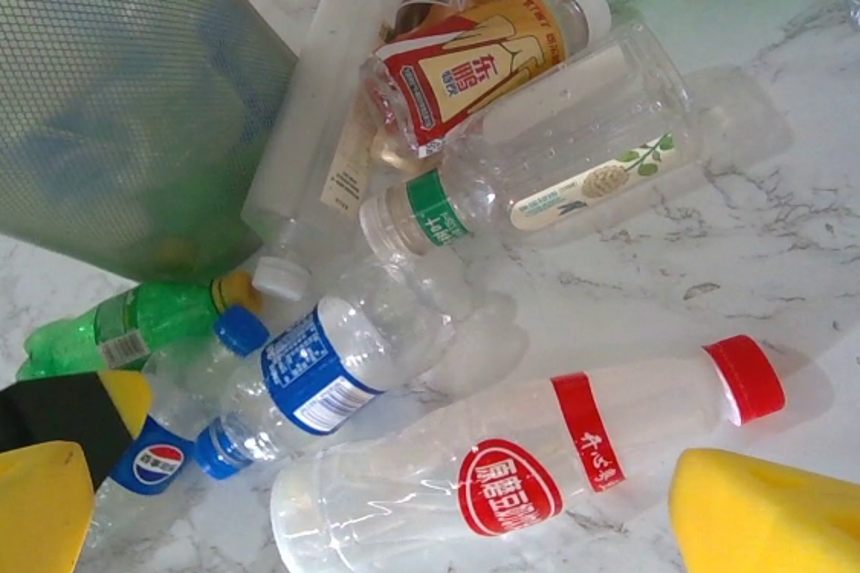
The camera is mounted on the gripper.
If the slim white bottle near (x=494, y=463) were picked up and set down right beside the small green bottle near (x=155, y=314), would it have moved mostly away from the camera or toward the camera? away from the camera
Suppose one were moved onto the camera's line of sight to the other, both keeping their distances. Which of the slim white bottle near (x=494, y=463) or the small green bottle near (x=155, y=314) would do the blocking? the slim white bottle
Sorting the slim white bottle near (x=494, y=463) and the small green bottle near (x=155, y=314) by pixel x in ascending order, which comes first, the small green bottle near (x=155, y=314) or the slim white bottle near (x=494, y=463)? the small green bottle
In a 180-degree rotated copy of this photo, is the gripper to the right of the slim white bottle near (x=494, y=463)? yes
